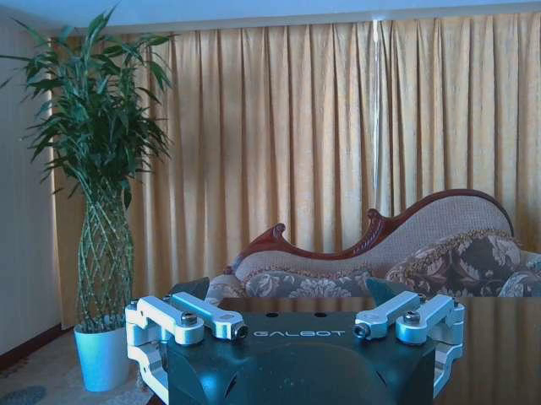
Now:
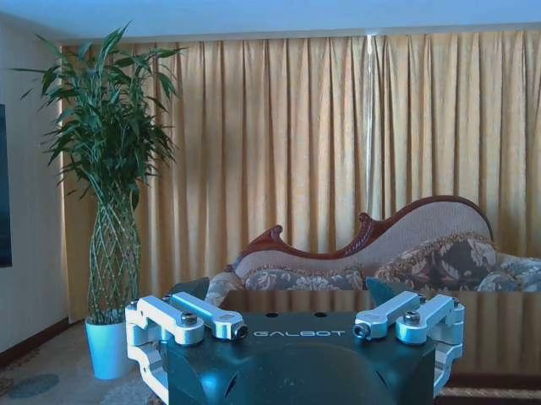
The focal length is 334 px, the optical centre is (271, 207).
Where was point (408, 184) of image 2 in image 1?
[419, 178]
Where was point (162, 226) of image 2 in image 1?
[158, 226]
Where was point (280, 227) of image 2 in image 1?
[282, 225]
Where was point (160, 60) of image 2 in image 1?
[153, 48]
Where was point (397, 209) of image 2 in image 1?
[408, 205]
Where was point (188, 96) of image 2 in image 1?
[184, 87]
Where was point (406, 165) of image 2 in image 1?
[416, 158]
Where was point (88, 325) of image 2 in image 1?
[77, 333]
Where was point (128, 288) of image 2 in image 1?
[121, 293]
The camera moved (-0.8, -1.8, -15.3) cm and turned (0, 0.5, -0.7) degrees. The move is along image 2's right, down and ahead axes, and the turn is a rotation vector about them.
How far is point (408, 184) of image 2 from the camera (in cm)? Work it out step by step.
In image 1: (419, 178)
Lens distortion: small
Without the rotation = (419, 178) rotated by (0, -0.5, 0.7) degrees = (416, 180)
Disparity in x = 416 − 408 = 8 px, too small to triangulate
Depth ≈ 269.9 cm
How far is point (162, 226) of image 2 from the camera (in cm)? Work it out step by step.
In image 1: (158, 226)
Lens distortion: small
Without the rotation = (158, 226) rotated by (0, -0.5, 0.7) degrees = (155, 225)
Disparity in x = 155 − 162 = -7 px, too small to triangulate
Depth ≈ 275.2 cm
